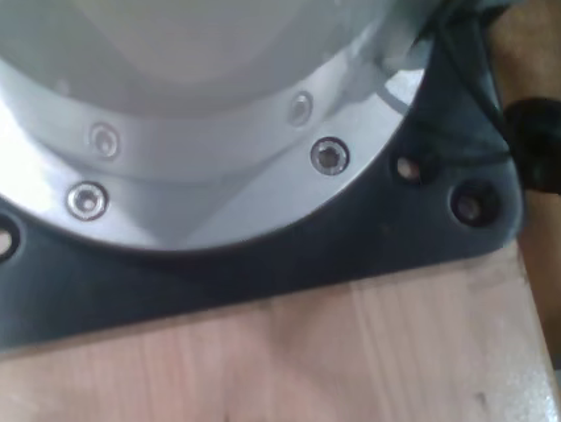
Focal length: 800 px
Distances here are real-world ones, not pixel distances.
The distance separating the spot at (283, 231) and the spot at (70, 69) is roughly 8.6 centimeters.
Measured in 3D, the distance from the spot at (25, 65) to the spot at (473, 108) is 13.1 centimeters.
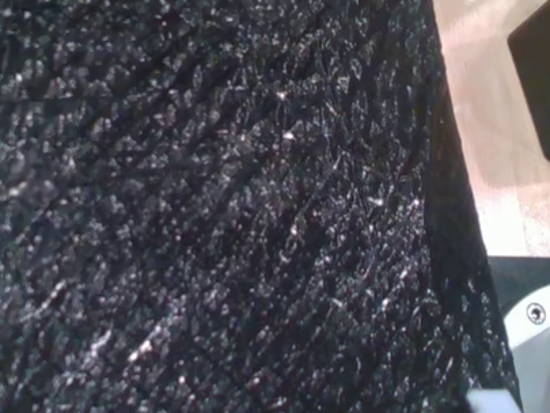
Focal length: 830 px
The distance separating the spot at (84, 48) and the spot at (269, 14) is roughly 6.3 centimeters.
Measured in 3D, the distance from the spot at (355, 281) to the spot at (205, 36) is 8.8 centimeters.
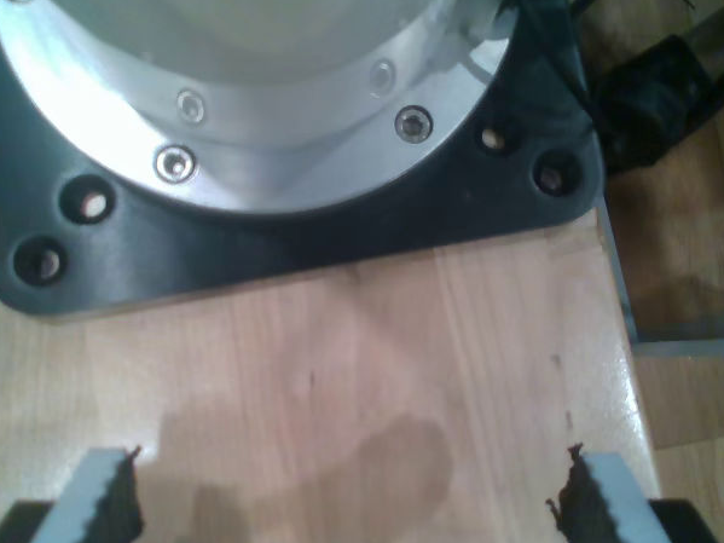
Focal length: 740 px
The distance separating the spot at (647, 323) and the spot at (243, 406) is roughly 86.3 centimeters.
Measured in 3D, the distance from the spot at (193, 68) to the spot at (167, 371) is 9.6 centimeters.
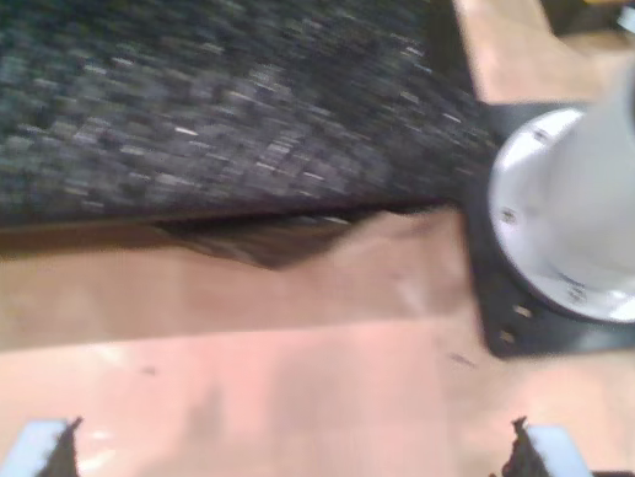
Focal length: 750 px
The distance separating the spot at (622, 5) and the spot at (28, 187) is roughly 34.6 centimeters.
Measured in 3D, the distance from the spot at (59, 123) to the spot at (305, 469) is 18.8 centimeters.
